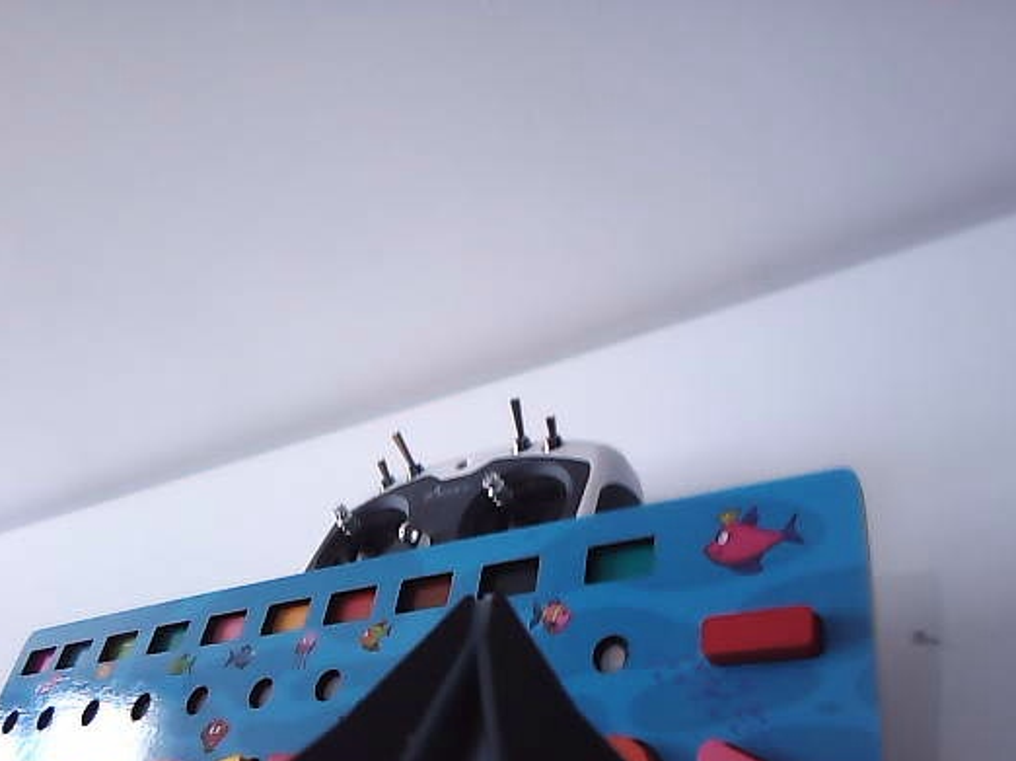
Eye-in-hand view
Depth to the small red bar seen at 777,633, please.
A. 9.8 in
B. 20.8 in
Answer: A
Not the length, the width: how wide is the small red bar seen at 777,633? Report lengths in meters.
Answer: 0.015 m
